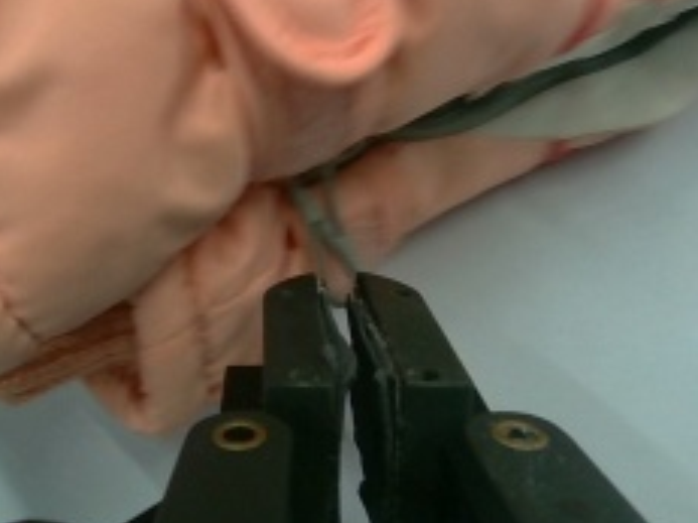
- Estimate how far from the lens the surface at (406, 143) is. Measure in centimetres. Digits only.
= 14.5
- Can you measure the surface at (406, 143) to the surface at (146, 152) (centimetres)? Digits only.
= 6.5
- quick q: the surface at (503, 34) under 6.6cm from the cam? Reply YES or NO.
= NO
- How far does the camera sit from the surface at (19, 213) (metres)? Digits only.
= 0.090
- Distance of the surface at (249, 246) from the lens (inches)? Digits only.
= 4.4
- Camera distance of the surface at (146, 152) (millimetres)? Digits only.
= 96
